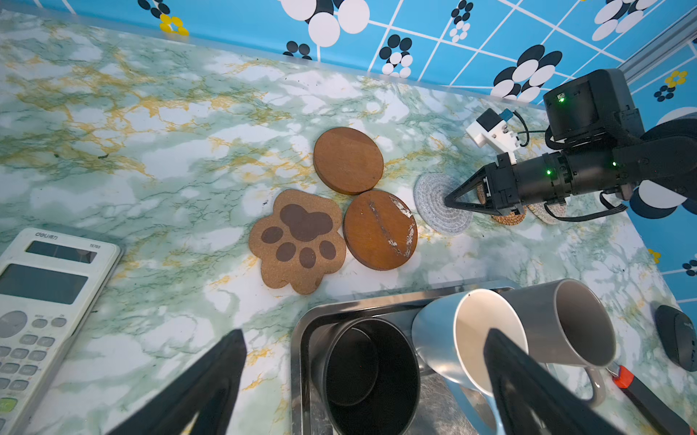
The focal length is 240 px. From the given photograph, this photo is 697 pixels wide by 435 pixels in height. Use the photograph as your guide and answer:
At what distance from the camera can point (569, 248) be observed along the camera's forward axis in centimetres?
45.9

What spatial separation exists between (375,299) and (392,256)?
0.058 metres

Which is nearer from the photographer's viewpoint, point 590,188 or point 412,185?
point 590,188

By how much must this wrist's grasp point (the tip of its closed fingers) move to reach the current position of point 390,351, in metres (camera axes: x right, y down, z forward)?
(0.028, 0.089, 0.148)

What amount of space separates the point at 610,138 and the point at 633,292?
37.9cm

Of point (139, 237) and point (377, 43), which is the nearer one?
point (139, 237)

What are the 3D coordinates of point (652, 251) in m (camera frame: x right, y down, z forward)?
(0.663, 0.109, 0.558)

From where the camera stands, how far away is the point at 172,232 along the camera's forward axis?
0.272m

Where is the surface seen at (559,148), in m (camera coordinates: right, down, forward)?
(0.254, -0.064, 0.317)

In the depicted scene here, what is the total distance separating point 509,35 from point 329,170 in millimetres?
461

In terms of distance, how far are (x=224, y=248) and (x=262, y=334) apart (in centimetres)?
10.1

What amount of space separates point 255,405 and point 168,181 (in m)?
0.251

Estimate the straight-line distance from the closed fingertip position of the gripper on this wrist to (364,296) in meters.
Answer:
0.224

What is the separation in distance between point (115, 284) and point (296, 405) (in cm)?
21.0

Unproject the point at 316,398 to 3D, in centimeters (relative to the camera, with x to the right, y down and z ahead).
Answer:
(-4.9, 19.0, 25.2)

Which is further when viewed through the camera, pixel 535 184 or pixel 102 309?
pixel 535 184

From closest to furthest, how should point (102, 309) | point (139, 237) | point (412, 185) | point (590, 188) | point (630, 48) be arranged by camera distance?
1. point (102, 309)
2. point (139, 237)
3. point (590, 188)
4. point (412, 185)
5. point (630, 48)

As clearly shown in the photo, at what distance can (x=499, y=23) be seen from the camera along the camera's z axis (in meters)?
0.473

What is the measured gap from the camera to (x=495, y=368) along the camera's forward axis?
3.40 inches

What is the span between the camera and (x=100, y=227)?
25.4 centimetres

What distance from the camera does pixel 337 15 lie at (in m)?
0.418

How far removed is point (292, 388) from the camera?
243 mm

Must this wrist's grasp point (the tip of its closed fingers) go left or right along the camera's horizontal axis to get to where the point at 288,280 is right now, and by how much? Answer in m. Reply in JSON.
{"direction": "left", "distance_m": 0.086}

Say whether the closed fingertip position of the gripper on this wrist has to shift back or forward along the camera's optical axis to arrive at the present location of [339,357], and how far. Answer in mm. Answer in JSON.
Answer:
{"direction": "forward", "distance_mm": 169}

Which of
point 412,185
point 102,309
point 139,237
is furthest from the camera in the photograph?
point 412,185

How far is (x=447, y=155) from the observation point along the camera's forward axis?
0.456 meters

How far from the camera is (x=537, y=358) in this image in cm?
27.7
